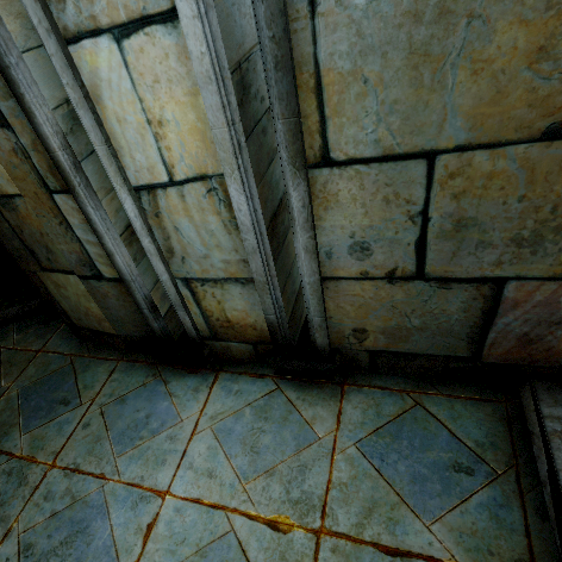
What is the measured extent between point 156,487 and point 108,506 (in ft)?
1.01

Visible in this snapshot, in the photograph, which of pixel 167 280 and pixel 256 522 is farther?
pixel 167 280

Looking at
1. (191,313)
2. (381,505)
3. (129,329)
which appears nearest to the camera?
(381,505)

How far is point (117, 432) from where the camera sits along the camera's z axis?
255cm

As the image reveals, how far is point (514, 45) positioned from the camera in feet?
4.49

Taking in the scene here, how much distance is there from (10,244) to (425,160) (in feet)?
9.33

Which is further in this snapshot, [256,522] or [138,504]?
[138,504]

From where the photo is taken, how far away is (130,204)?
81.6 inches

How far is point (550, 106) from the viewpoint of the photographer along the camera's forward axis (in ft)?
4.75

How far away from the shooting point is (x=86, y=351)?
10.7ft

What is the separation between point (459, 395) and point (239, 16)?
91.1 inches

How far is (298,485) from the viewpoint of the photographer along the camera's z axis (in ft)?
6.84

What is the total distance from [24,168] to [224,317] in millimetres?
1464

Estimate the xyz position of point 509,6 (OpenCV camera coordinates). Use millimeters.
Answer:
(687, -826, 1312)

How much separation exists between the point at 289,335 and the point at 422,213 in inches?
45.3

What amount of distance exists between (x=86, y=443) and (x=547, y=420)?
2.84m

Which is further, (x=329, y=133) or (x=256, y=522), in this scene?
(x=256, y=522)

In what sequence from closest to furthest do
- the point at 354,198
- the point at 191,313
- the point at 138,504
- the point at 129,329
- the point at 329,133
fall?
the point at 329,133 → the point at 354,198 → the point at 138,504 → the point at 191,313 → the point at 129,329

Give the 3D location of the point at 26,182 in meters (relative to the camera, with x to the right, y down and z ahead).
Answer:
(-1.50, -0.57, 2.20)

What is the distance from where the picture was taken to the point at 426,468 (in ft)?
6.77

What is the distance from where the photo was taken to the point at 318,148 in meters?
1.71

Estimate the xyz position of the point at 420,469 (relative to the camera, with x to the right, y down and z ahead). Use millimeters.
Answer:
(761, 1043, 2064)

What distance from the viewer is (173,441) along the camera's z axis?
2428mm
